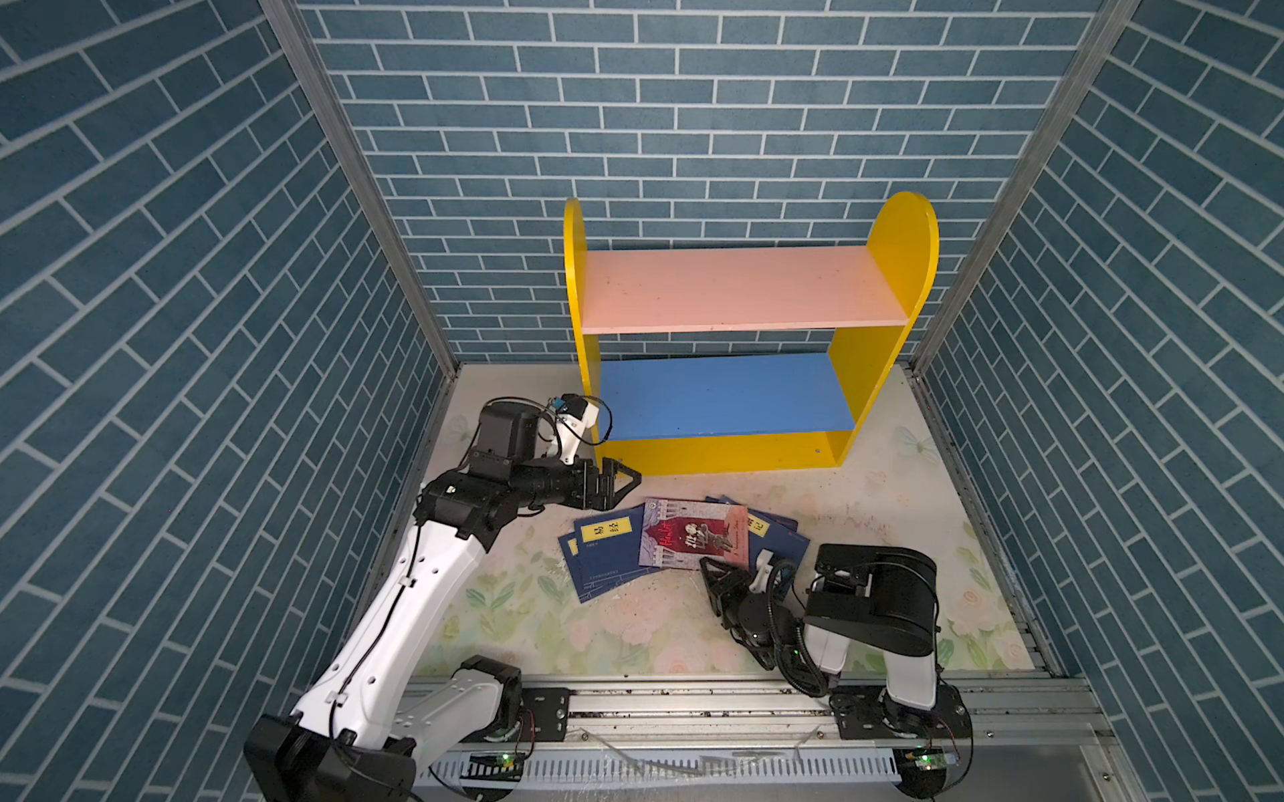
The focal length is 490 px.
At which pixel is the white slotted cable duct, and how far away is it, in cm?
(574, 761), 71.6 cm
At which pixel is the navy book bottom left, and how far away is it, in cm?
(568, 543), 92.7 cm
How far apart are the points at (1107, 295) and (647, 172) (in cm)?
77.2
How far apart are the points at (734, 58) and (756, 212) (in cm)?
26.9
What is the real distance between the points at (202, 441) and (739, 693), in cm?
81.9
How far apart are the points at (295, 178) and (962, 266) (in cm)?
125.6
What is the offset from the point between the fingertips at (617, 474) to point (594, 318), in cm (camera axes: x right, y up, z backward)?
-3.5, 23.1, -0.6
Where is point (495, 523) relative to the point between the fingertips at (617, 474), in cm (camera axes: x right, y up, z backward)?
-10.5, -2.3, 21.6
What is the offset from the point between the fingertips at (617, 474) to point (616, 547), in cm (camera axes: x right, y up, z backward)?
-2.0, -16.0, -18.6
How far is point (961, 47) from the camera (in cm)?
76.8
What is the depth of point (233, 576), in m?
0.642
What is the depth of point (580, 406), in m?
0.667
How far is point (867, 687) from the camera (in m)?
0.771
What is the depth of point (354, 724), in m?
0.379
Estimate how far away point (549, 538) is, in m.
0.950
